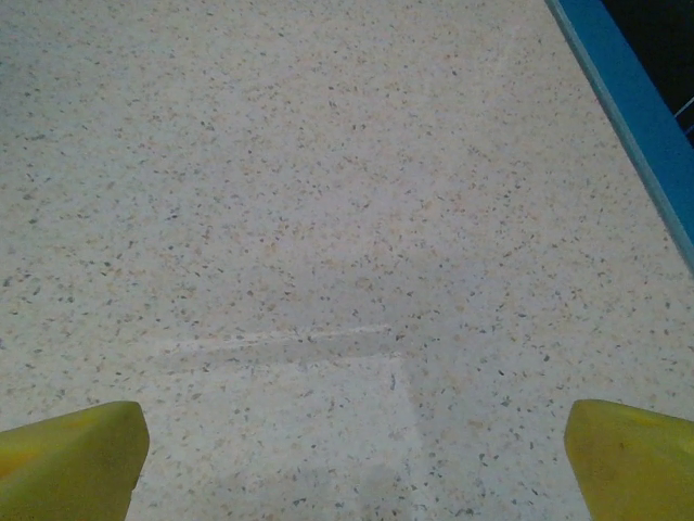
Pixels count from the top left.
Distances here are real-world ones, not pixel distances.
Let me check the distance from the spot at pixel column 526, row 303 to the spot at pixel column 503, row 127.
around 13.6 centimetres

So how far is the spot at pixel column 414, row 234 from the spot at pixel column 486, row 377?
around 8.9 centimetres

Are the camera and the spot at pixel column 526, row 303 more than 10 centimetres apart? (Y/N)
Y

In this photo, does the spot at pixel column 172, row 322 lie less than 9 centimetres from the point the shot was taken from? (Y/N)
N

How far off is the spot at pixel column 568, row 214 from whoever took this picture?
around 27.4 centimetres

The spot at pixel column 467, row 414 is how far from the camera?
around 20.9 centimetres

